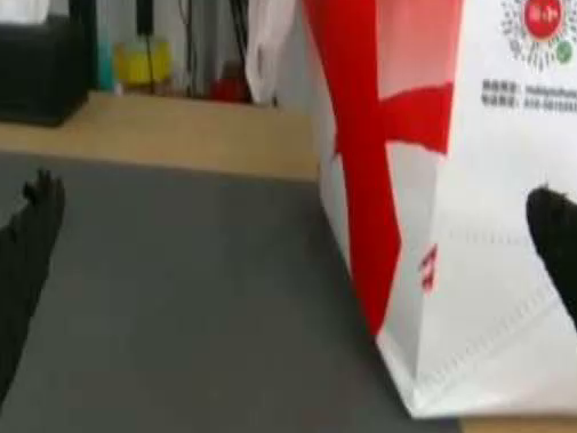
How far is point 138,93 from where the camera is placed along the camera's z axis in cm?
110.1

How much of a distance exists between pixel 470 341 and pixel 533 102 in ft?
0.38

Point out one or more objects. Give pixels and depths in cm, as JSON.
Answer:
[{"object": "red-and-white takeout bag", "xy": [544, 73], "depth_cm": 31.8}]

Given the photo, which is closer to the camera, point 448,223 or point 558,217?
point 558,217

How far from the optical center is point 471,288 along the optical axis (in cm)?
34.7

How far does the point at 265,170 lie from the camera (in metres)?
0.67

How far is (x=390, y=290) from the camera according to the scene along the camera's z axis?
36.7 centimetres

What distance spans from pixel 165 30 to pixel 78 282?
158.8 cm

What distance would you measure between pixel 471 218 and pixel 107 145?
1.598 ft

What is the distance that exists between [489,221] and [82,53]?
63.9 cm

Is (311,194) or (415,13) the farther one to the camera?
(311,194)

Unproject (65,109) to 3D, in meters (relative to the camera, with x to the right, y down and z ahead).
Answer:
(-0.305, -0.110, 0.733)

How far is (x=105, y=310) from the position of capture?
1.384ft

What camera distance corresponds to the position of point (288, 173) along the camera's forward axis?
66.7 centimetres

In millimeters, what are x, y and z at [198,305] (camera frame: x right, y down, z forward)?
(-74, 54, 444)

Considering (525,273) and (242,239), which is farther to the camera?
(242,239)

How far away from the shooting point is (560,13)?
0.31 metres

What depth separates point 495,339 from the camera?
357 millimetres
